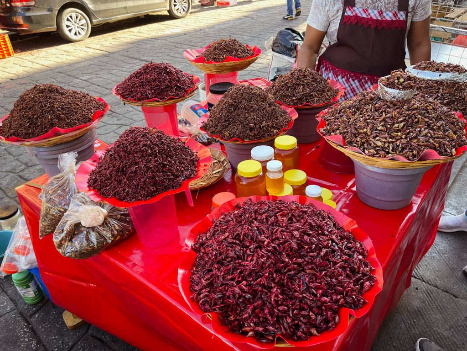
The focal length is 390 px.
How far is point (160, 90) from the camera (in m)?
1.495
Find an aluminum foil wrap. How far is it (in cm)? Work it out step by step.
Pixel: (393, 93)
Edges: (377, 90), (412, 96)
Size in pixels = √((412 − 377)² + (96 − 90)²) = 36 px
Physical size ≈ 10.2 cm
Distance = focal length × physical size / size in pixels = 390 × 10.2 / 36 = 110.5 cm
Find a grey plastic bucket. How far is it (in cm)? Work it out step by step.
Pixel: (387, 186)
Edges: (355, 184), (417, 186)
Size in pixels = √((417 − 355)² + (186 − 184)²) = 62 px
Physical size ≈ 18.3 cm
Distance = focal length × physical size / size in pixels = 390 × 18.3 / 62 = 115.1 cm
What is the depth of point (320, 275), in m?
0.797
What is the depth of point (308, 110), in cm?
143.4
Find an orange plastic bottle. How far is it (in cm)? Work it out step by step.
Pixel: (250, 179)
Edges: (247, 159), (252, 194)
Size in pixels = √((252 − 247)² + (194 − 159)²) = 35 px
Physical size ≈ 10.3 cm
Distance = focal length × physical size / size in pixels = 390 × 10.3 / 35 = 114.8 cm
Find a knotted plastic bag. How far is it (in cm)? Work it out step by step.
Pixel: (57, 194)
Edges: (41, 237), (72, 152)
Size in pixels = √((72 − 41)² + (237 − 152)²) = 90 px
Physical size ≈ 28.1 cm
Distance = focal length × physical size / size in pixels = 390 × 28.1 / 90 = 121.8 cm
